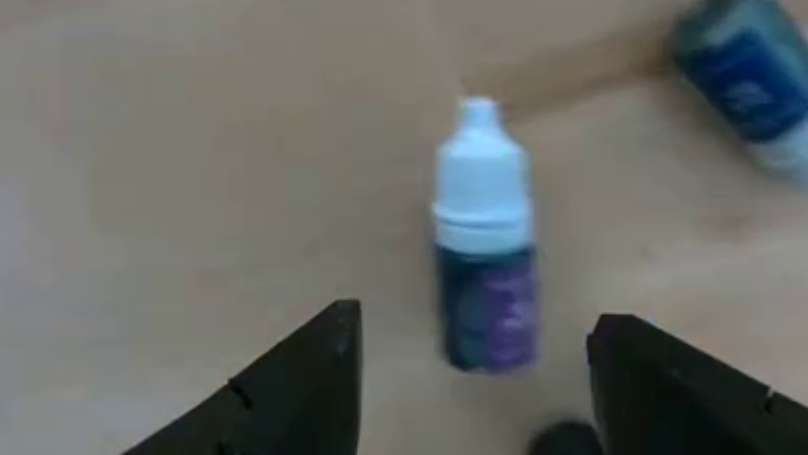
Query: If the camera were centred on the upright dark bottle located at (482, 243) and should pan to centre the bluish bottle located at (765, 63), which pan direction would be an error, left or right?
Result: Left
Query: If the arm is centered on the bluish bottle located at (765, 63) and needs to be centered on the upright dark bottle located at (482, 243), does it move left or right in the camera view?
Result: Left
